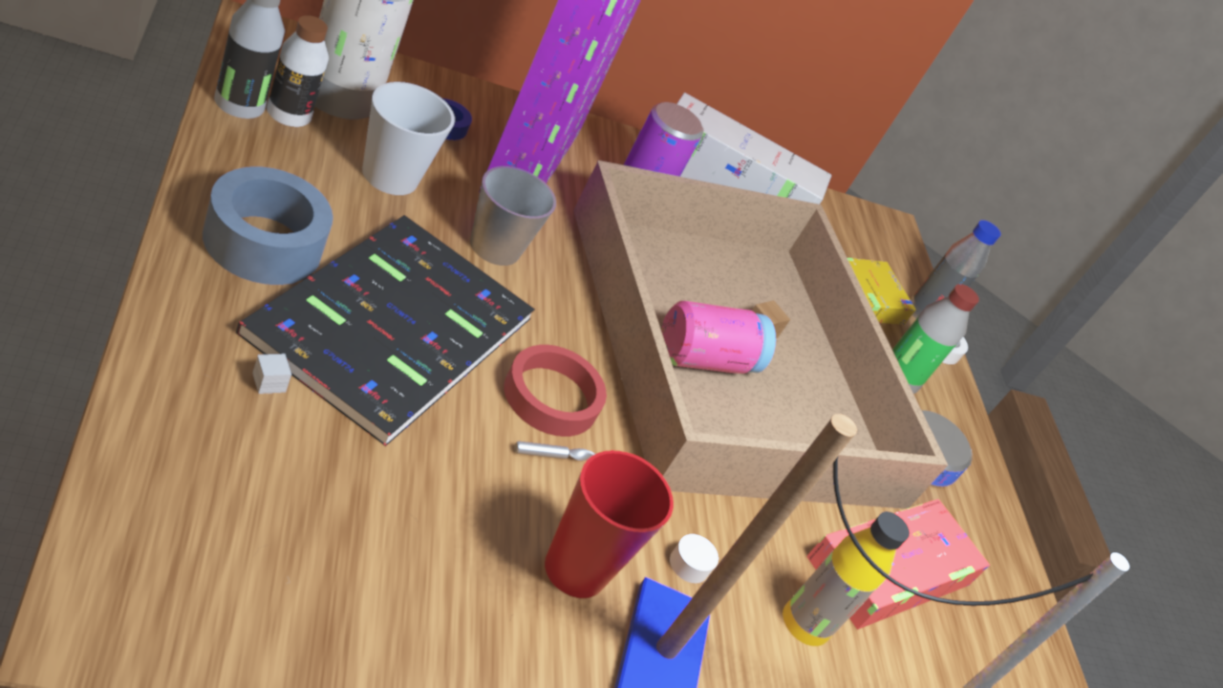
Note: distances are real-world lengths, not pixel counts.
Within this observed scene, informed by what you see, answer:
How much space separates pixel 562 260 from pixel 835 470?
563 mm

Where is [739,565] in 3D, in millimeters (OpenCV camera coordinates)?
(96, 166, 926)

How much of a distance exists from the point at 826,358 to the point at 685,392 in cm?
22.0

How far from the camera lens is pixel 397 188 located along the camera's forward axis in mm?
1308

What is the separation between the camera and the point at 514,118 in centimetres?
130.7

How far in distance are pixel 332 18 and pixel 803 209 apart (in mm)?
585

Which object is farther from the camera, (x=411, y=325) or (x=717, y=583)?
(x=411, y=325)

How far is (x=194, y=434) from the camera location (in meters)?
1.002

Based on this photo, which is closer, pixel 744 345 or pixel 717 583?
pixel 717 583

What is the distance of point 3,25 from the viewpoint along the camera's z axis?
272.5cm

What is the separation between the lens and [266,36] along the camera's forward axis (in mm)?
1242

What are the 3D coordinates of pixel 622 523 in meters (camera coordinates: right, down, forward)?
(0.009, 0.152, 1.048)

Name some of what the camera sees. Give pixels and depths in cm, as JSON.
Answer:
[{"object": "bottle", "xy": [957, 266], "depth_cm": 148.9}, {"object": "cup", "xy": [504, 226], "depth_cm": 125.6}]

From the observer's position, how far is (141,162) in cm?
259.5

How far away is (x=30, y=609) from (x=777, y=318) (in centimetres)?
81.2

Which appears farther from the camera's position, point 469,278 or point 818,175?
point 818,175

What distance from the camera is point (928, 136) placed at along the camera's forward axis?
3519 millimetres

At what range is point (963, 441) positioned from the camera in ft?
4.419
